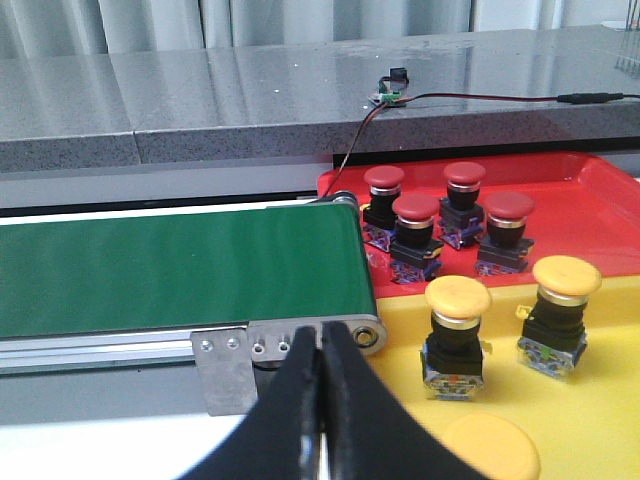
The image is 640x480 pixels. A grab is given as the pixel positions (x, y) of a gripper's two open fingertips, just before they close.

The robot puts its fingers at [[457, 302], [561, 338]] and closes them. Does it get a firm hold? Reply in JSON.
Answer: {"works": false, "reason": "slips"}

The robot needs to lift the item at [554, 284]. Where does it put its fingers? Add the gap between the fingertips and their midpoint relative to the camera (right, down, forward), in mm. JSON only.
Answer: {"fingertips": [[511, 291], [608, 334]], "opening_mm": 62, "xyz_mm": [153, 53, 316]}

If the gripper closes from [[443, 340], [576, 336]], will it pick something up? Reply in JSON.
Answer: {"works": false, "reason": "finger_hits_object"}

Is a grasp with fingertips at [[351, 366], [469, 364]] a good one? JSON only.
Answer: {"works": false, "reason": "slips"}

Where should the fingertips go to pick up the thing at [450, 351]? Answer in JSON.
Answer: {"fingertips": [[404, 342], [502, 322]]}

